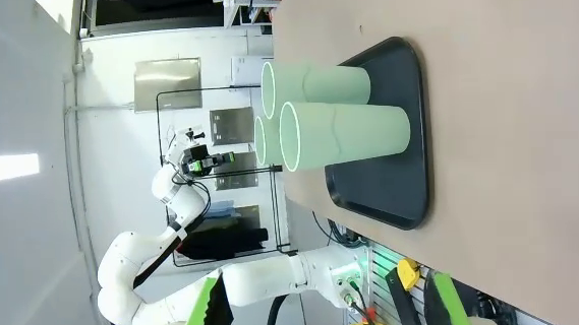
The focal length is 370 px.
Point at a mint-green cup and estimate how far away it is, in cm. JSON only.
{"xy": [323, 135], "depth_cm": 43.0}
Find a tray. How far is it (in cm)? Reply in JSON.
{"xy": [384, 189], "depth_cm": 56.2}
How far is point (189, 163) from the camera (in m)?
1.007
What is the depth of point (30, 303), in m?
2.097
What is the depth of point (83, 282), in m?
3.339
